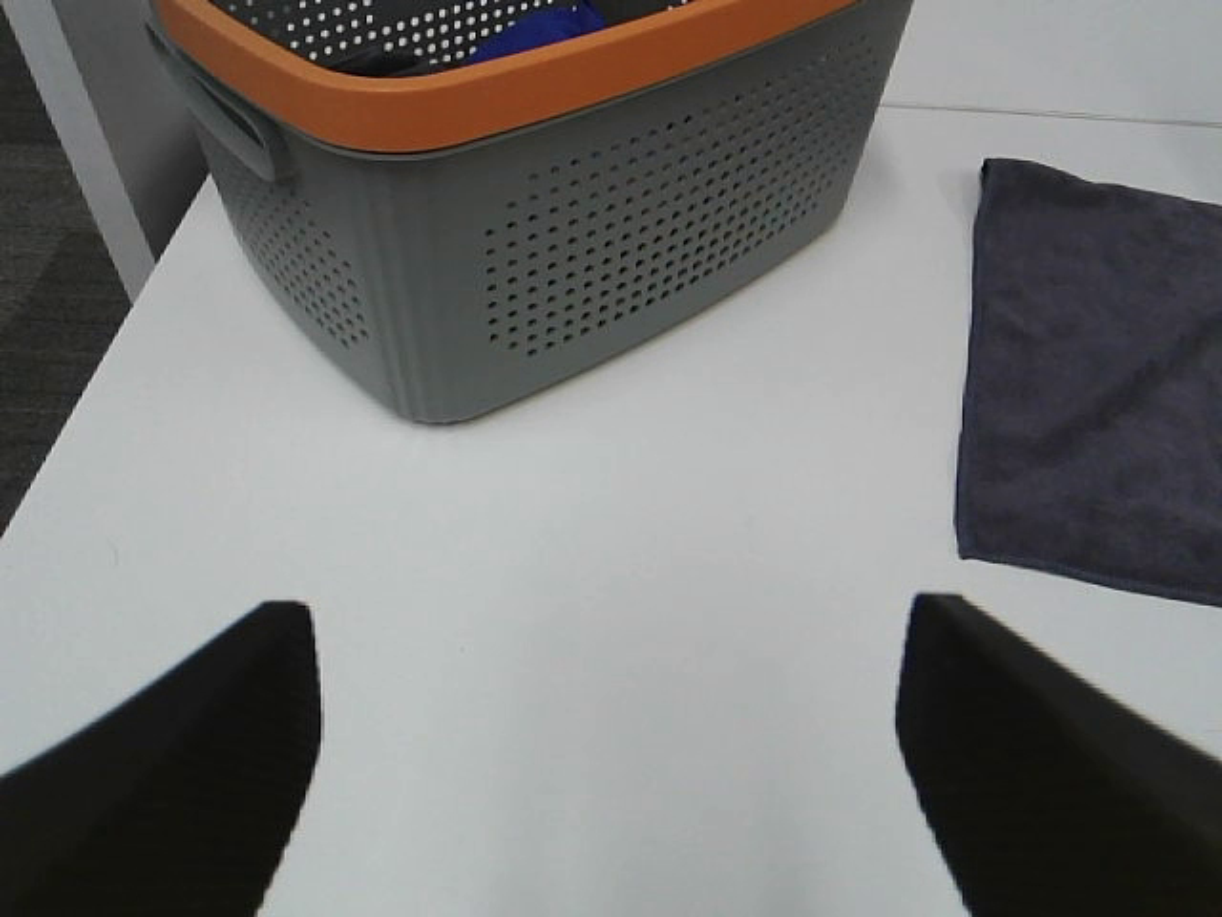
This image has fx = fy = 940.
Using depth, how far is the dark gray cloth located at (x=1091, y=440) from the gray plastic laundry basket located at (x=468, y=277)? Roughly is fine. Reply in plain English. The distance separating the dark gray cloth located at (x=1091, y=440) and the gray plastic laundry basket located at (x=468, y=277) is roughly 326 millimeters.
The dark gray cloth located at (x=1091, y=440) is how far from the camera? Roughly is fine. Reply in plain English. The estimated depth of the dark gray cloth located at (x=1091, y=440) from the camera is 486 millimeters.
